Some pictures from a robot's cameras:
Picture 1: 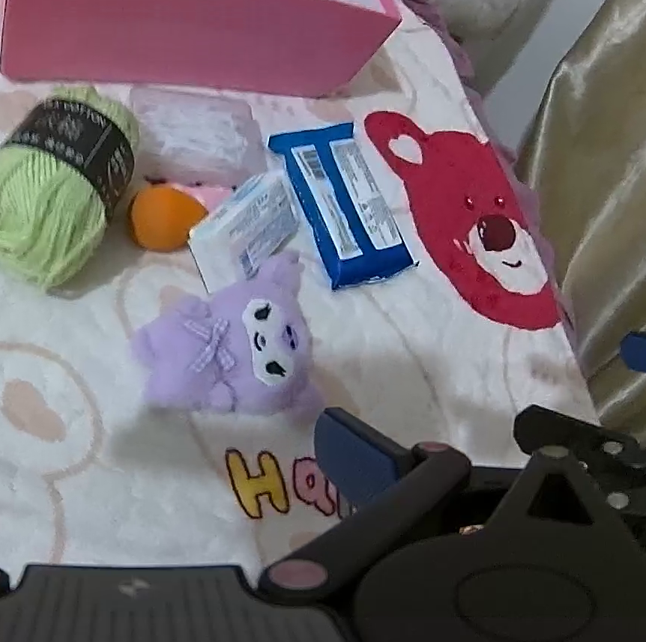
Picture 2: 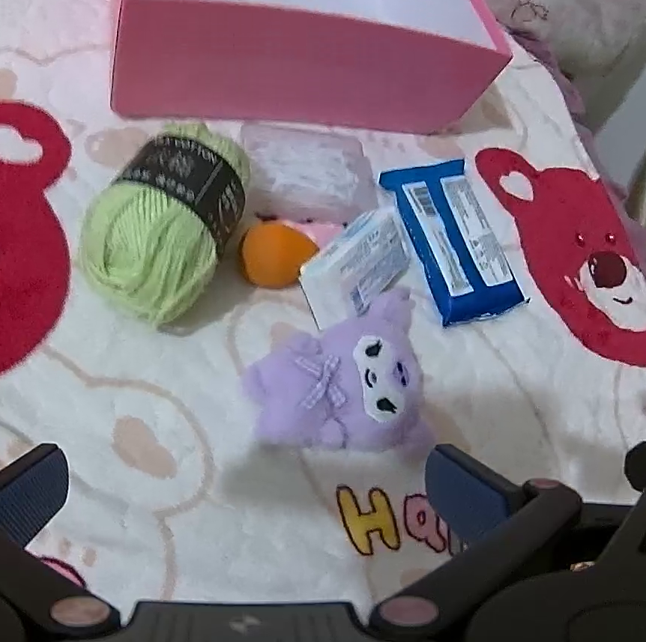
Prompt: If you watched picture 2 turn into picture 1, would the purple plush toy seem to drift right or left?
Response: Left

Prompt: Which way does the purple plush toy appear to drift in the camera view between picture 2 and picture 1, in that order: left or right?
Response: Left

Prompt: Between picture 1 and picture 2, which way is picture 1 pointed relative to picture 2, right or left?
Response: Right

